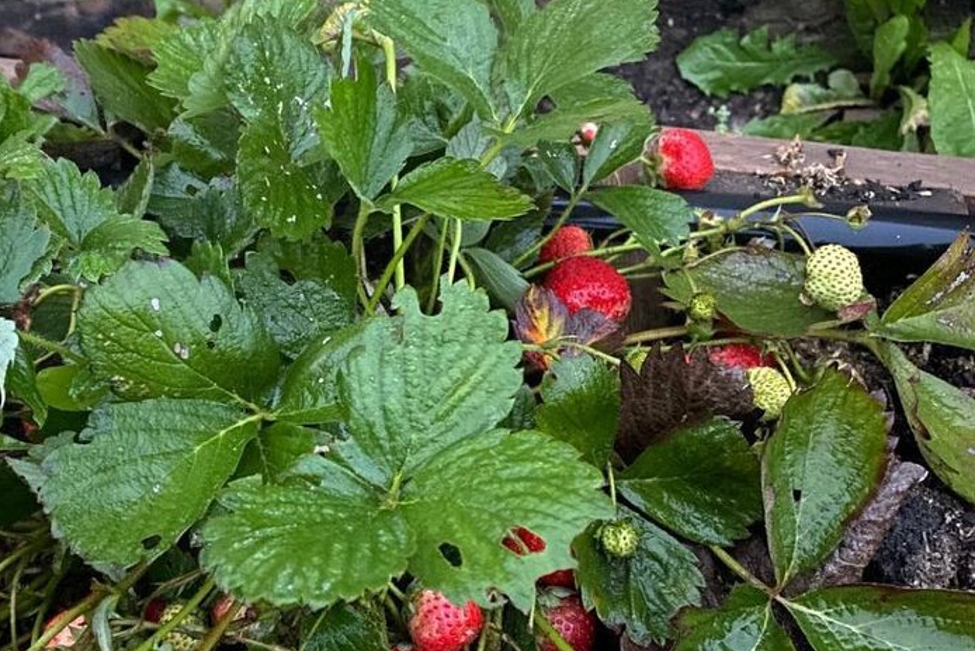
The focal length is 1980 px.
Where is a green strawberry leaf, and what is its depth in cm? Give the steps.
Location: (135, 475)
Endpoints: (49, 515), (257, 419)
Apparent span = sqrt((257 - 49)**2 + (515 - 419)**2) = 229 px
Actual span ~ 6.7 cm
Depth = focal length * actual span / apparent span = 1980 * 6.7 / 229 = 57.9 cm
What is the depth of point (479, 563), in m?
0.528
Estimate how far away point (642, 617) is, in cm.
63.9
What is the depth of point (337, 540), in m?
0.543
